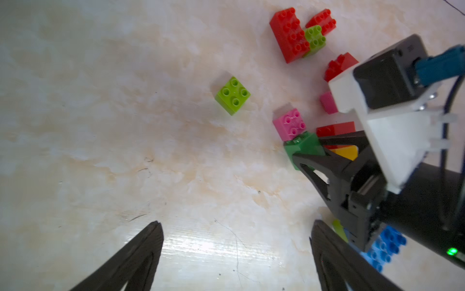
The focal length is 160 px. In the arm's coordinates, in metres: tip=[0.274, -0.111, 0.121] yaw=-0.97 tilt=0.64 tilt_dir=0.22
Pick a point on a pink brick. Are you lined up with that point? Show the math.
Pink brick: at (328, 103)
Going straight down, the gripper lands at: (210, 194)
Error right in the picture: about 0.174 m
Error up in the picture: about 0.120 m
Picture right, in the arm's axes = (cos(yaw), sin(yaw)) = (cos(-0.97), sin(-0.97)) = (0.565, -0.825)
Picture up, in the arm's axes = (-sin(yaw), cos(yaw)) = (0.825, 0.565)
Move = error right * picture right + error up * picture up = 0.174 * (0.565, -0.825) + 0.120 * (0.825, 0.565) = (0.197, -0.076) m
New position = tip + move = (0.274, -0.111) + (0.197, -0.076) = (0.471, -0.187) m
Distance to move = sqrt(0.197^2 + (-0.076)^2) = 0.211 m
Lined up (within 0.02 m)? 0.211 >= 0.02, so no
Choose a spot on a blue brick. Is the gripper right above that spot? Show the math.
Blue brick: at (385, 246)
Going straight down, the gripper lands at: (210, 194)
Error right in the picture: about 0.198 m
Error up in the picture: about -0.056 m
Picture right, in the arm's axes = (cos(yaw), sin(yaw)) = (cos(-0.97), sin(-0.97)) = (0.565, -0.825)
Picture up, in the arm's axes = (-sin(yaw), cos(yaw)) = (0.825, 0.565)
Move = error right * picture right + error up * picture up = 0.198 * (0.565, -0.825) + (-0.056) * (0.825, 0.565) = (0.066, -0.195) m
New position = tip + move = (0.274, -0.111) + (0.066, -0.195) = (0.340, -0.306) m
Distance to move = sqrt(0.066^2 + (-0.195)^2) = 0.206 m
Lined up (within 0.02 m)? 0.206 >= 0.02, so no
